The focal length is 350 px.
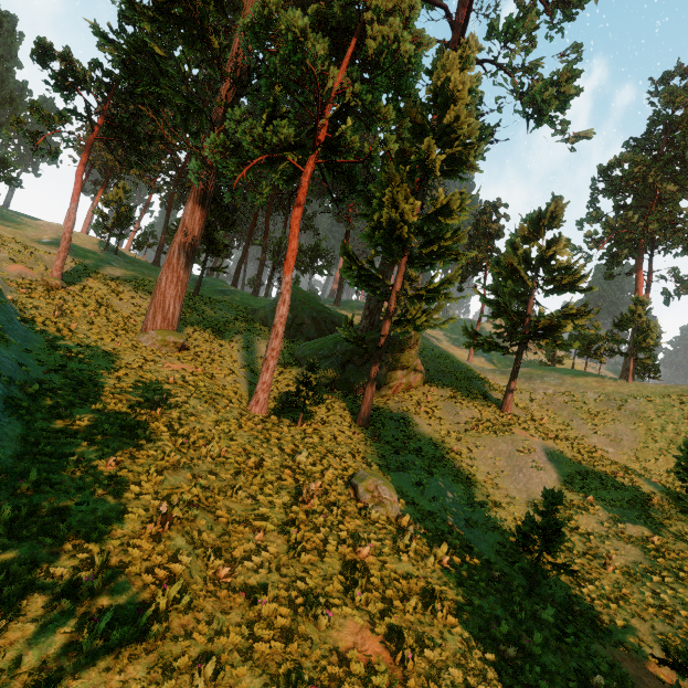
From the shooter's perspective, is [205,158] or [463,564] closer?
[463,564]

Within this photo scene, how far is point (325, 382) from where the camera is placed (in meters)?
25.1

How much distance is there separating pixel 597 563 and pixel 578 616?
3.22m

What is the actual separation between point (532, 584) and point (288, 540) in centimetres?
902

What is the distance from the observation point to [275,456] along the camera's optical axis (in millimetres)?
13971

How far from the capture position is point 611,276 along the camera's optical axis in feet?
160

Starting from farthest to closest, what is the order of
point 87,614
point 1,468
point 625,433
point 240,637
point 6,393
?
1. point 625,433
2. point 6,393
3. point 1,468
4. point 240,637
5. point 87,614

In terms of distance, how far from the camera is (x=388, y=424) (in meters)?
21.7

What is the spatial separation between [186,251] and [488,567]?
22.6 metres

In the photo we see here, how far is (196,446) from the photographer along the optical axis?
1253cm

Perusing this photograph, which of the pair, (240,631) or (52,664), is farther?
(240,631)

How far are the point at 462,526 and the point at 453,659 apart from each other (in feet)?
23.3

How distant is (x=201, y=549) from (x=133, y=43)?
104 ft

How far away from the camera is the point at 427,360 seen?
35114mm

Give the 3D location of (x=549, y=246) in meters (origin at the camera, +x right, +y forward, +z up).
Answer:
(14.42, 24.76, 6.80)

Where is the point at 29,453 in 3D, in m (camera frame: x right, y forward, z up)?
(-8.04, 9.05, -2.80)

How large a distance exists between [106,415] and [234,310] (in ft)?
81.6

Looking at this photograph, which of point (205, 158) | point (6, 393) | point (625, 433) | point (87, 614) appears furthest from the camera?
point (625, 433)

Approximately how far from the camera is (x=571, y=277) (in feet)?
86.9

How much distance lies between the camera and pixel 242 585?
797 cm

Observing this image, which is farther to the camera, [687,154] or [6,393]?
[687,154]

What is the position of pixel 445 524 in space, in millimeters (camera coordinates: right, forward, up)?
(4033, 13995, -7160)

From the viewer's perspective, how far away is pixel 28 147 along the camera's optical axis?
234 ft
